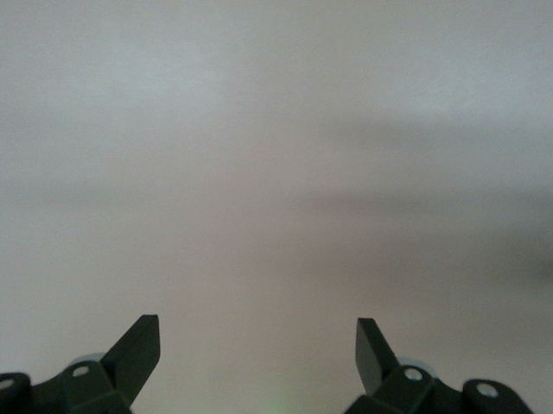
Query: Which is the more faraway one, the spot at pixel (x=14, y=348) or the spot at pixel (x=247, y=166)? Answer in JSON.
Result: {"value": "spot at pixel (x=14, y=348)"}
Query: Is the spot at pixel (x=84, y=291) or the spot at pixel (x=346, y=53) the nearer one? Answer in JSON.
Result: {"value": "spot at pixel (x=346, y=53)"}
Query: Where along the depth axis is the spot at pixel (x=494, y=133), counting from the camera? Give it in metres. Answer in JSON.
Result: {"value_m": 0.475}
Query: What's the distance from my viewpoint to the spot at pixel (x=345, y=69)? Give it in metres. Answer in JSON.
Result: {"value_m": 0.450}
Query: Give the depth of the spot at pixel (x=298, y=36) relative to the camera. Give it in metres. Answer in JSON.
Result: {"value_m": 0.438}
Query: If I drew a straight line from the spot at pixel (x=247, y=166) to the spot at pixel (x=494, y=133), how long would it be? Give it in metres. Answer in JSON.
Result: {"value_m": 0.358}
